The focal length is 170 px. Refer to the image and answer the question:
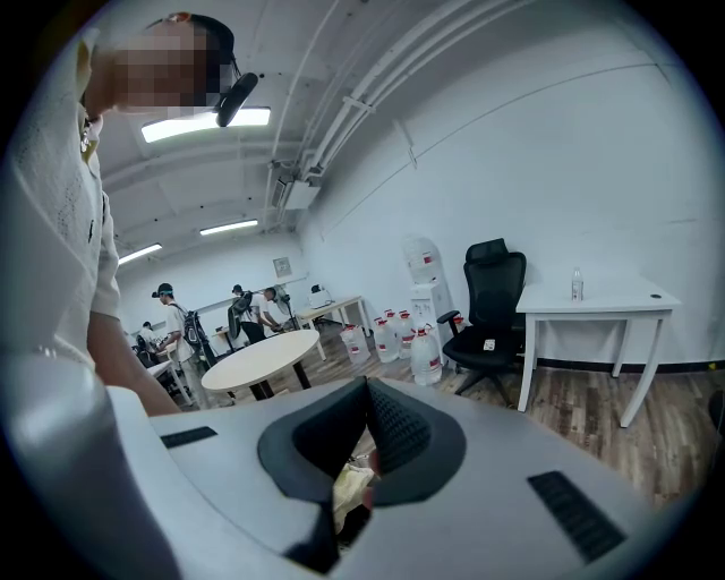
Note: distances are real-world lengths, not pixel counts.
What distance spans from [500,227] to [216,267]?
6.51 m

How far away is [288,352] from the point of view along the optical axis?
3.823 feet

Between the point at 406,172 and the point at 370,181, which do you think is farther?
the point at 370,181

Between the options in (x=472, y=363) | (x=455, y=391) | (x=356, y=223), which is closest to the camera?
(x=472, y=363)

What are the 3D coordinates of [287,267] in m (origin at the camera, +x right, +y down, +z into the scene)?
(-2.722, -0.974, 5.653)

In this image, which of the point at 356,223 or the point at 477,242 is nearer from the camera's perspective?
the point at 477,242

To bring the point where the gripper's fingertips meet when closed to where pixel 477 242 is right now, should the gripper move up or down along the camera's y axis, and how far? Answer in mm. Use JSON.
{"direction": "up", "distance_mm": 556}

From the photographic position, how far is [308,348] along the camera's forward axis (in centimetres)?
117.4

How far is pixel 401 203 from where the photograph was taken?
2003 millimetres

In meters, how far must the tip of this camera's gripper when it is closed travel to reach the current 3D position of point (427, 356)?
1.63

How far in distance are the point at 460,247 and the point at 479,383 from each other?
134.2 centimetres

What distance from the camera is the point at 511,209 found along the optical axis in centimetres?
106.2

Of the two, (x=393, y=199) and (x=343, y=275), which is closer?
(x=393, y=199)

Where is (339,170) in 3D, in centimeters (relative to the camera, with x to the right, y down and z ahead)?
(-48.1, -242.0, 282.8)

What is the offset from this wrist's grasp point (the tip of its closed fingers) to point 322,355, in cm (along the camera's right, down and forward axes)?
(-72.8, 99.8, 273.8)

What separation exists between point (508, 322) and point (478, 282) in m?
0.43

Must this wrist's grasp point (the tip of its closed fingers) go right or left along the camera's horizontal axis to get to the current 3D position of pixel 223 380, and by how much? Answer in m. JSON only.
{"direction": "left", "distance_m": 0.941}

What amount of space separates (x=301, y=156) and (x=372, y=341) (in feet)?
11.99

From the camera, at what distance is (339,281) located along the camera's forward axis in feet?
13.19

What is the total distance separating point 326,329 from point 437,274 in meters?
3.81

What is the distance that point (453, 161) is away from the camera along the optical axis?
131.1 centimetres

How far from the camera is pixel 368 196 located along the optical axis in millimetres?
2449

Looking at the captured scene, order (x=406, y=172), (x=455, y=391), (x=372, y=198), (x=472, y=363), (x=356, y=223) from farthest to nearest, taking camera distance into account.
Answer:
(x=356, y=223)
(x=372, y=198)
(x=406, y=172)
(x=455, y=391)
(x=472, y=363)

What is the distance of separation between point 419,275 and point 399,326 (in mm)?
845

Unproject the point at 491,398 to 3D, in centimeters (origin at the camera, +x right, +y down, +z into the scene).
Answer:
(104.7, 84.9, 107.6)

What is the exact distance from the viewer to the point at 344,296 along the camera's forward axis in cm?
399.1

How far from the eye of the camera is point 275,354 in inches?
47.26
